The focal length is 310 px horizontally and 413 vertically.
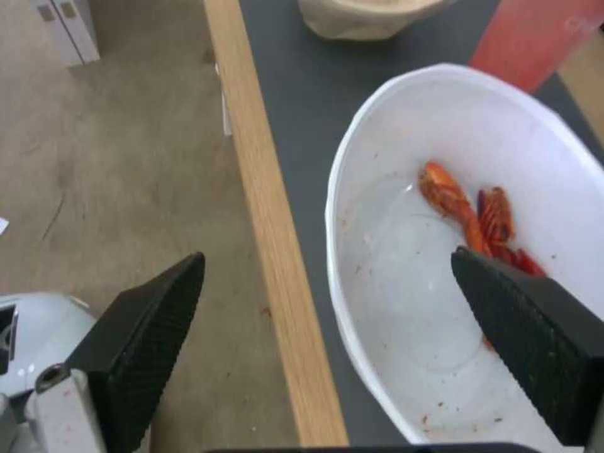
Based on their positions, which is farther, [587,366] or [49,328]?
[49,328]

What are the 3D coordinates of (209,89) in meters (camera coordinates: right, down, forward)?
(-0.398, -0.439, 1.276)

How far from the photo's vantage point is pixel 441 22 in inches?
16.47

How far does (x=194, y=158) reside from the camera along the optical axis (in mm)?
1175

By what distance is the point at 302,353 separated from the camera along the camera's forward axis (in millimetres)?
266

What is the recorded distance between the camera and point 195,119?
4.010 ft

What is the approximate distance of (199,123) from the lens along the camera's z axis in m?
1.22

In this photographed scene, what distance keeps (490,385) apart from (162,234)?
41.68 inches

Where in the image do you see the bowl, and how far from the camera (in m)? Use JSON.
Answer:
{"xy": [352, 276], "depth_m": 0.290}

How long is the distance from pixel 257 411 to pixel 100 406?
3.305 feet

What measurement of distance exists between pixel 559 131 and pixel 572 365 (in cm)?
24.8

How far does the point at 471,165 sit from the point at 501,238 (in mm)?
61

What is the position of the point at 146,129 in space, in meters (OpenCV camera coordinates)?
(-0.614, -0.290, 1.184)

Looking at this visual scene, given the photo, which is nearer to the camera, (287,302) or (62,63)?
(287,302)

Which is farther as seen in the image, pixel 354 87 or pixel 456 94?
pixel 354 87

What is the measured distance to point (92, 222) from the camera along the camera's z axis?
1.06 meters

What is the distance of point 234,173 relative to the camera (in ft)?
3.89

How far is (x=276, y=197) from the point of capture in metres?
0.31
